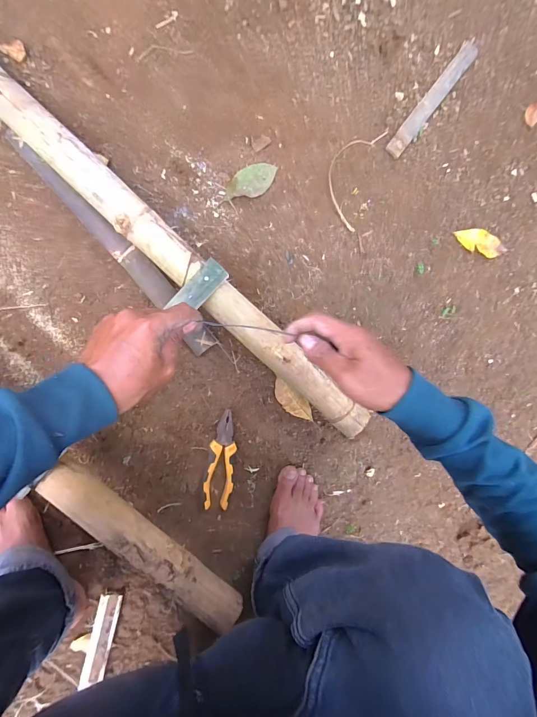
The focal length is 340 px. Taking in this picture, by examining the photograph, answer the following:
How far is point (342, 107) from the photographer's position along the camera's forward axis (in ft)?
1.769

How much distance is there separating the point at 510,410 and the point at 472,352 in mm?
130

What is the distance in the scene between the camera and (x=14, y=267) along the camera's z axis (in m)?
0.489

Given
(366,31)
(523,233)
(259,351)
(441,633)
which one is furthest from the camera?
(523,233)

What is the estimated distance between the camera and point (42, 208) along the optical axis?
1.603 feet

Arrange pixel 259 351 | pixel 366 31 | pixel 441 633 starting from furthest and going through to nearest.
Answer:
pixel 366 31 → pixel 259 351 → pixel 441 633

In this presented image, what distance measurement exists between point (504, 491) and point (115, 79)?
2.292 feet

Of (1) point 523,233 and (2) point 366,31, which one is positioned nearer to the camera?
(2) point 366,31

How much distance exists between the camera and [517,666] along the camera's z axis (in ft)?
0.624

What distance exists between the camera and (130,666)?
529mm

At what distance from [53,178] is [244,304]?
0.330 meters

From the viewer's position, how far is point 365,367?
1.003 ft

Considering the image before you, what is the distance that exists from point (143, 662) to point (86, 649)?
9.1 cm

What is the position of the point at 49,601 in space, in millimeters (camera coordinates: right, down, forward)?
(-264, 292, 406)

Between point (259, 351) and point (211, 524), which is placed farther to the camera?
point (211, 524)

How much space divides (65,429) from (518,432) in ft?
2.363

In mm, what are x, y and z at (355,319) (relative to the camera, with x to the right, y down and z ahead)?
(148, -67, 574)

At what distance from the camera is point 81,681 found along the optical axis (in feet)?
1.656

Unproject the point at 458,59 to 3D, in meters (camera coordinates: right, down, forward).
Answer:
(0.317, -0.499, 0.562)

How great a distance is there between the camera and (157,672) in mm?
396

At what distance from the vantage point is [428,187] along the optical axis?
574 mm

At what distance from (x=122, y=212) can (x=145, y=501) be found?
425 mm

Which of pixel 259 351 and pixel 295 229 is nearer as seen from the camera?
pixel 259 351
